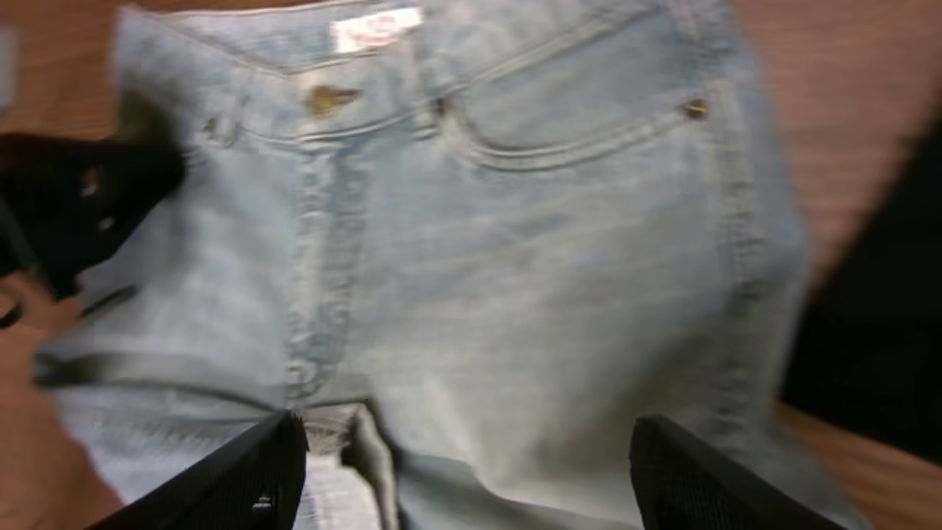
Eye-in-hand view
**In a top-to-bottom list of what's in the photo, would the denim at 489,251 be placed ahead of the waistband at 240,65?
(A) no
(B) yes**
(A) no

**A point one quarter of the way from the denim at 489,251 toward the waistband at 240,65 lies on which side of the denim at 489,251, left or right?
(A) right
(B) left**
(B) left

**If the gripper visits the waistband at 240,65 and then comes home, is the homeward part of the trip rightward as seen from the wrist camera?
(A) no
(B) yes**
(B) yes

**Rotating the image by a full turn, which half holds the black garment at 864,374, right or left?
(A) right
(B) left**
(A) right

